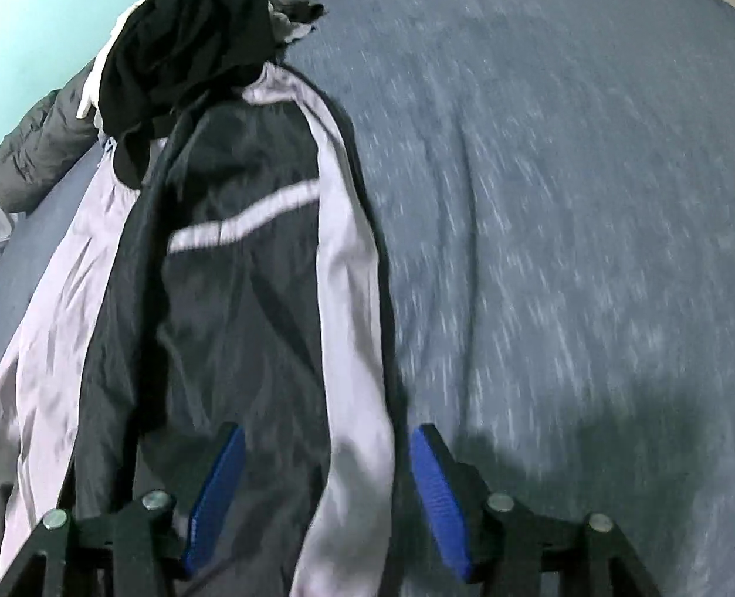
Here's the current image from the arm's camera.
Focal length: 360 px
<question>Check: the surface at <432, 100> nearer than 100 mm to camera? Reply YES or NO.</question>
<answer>NO.</answer>
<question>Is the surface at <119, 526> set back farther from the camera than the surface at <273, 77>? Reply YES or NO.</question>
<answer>NO.</answer>
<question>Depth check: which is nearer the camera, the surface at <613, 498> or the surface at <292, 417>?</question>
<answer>The surface at <613, 498>.</answer>
